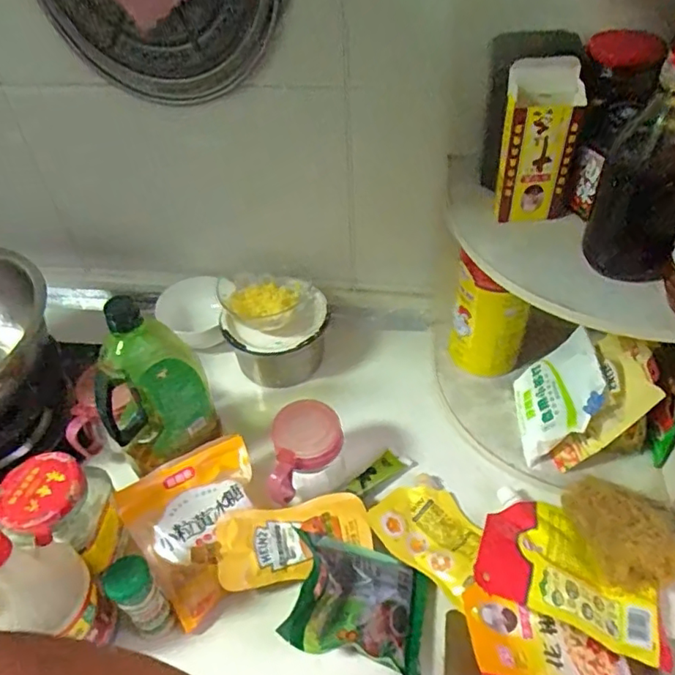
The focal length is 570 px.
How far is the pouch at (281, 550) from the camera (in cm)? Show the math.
Edges: (216, 556), (370, 527)
Real span ~ 17.1 cm
Apparent span = sqrt((370 - 216)**2 + (556 - 527)**2) = 157 px
Distance from the camera = focal length * real span / apparent span = 570 * 17.1 / 157 = 62.1 cm
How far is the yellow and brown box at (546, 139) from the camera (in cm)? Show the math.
Edges: (552, 56), (532, 220)
Real span ~ 15.1 cm
Apparent span = sqrt((552 - 532)**2 + (220 - 56)**2) = 165 px
Distance from the camera = focal length * real span / apparent span = 570 * 15.1 / 165 = 52.2 cm
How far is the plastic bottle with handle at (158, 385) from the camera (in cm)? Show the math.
Edges: (105, 302), (183, 455)
Real span ~ 19.2 cm
Apparent span = sqrt((183 - 105)**2 + (455 - 302)**2) = 172 px
Distance from the camera = focal length * real span / apparent span = 570 * 19.2 / 172 = 63.6 cm
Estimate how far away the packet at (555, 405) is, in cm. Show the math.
Edges: (581, 326), (528, 466)
Real span ~ 18.1 cm
Apparent span = sqrt((581 - 528)**2 + (466 - 326)**2) = 150 px
Distance from the camera = focal length * real span / apparent span = 570 * 18.1 / 150 = 68.8 cm
